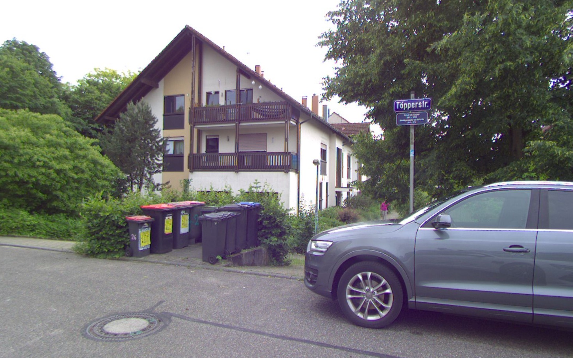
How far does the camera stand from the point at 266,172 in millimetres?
22228

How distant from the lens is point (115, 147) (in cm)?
1849

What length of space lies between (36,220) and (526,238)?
46.9 ft

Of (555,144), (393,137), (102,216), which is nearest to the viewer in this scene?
(555,144)

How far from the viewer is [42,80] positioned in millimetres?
31756

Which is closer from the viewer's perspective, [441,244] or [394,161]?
[441,244]

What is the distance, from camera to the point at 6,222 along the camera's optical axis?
12.1 meters

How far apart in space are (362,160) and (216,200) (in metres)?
4.84

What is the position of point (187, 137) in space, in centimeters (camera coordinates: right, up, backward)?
(-666, 266, -2560)

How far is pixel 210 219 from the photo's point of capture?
7617mm

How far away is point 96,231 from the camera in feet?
27.8

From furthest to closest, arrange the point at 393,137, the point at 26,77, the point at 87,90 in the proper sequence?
the point at 87,90 → the point at 26,77 → the point at 393,137

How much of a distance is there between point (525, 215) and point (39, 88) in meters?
35.6

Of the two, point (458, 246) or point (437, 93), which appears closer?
point (458, 246)

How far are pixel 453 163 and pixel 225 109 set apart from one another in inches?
720

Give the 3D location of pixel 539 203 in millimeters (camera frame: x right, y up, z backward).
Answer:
(2476, -235, -3942)

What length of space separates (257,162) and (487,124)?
51.8 ft

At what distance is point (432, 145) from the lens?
992 centimetres

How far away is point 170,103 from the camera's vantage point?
29754mm

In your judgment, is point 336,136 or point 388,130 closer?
point 388,130

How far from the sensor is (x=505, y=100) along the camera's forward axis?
6.71m

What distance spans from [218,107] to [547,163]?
19.1 m

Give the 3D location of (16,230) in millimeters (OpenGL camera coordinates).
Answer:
(-8951, -1646, -12362)
